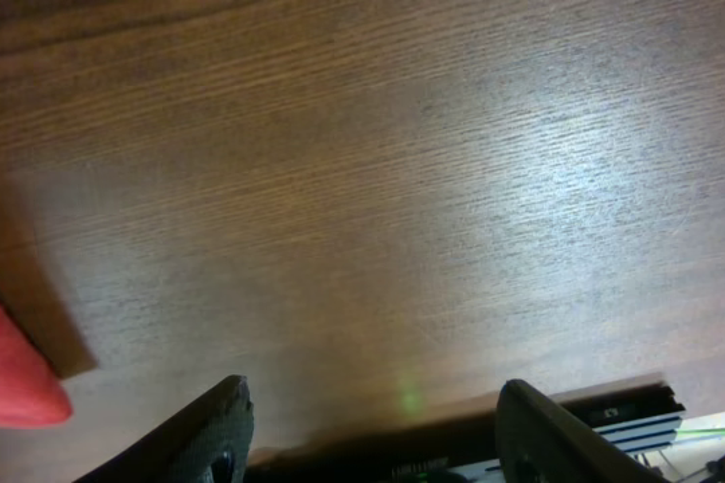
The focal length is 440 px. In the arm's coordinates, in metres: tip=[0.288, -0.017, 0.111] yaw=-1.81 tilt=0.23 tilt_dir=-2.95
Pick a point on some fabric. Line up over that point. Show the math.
Fabric: at (6, 393)
Going straight down, the gripper lands at: (348, 155)
Gap right in the image ≈ -0.186 m
Gap up in the image ≈ -0.115 m
Image right, in the arm's axes = (cos(yaw), sin(yaw)) = (cos(-1.81), sin(-1.81)) = (-0.237, -0.972)
Image up, in the arm's axes = (-sin(yaw), cos(yaw)) = (0.972, -0.237)
Move = gap right × image right + gap up × image up = -0.186 × (-0.237, -0.972) + (-0.115) × (0.972, -0.237) = (-0.068, 0.208) m
Target = tip + move = (0.288, -0.017) + (-0.068, 0.208) = (0.220, 0.191) m
Distance to move = √((-0.068)² + 0.208²) = 0.219 m
Lined up before moving (within 0.02 m)? 0.219 ≥ 0.02, so no
